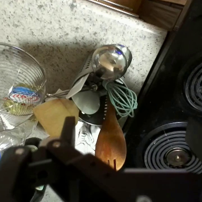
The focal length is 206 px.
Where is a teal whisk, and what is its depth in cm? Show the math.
Position in the image: (122, 96)
Edge pixels: (111, 103), (134, 92)
Apparent size = √((134 − 111)² + (103 − 92)²) = 25 px
Real size ≈ 4.6 cm
Distance = focal length × real size / apparent size = 206 × 4.6 / 25 = 37.9 cm
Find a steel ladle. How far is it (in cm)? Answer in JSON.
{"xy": [111, 61], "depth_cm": 31.9}
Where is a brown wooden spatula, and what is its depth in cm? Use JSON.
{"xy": [111, 137], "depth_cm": 38.0}
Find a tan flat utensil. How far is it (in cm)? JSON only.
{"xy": [56, 115], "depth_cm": 32.9}
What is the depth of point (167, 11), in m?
0.569
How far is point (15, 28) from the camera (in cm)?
52.7
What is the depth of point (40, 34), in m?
0.526
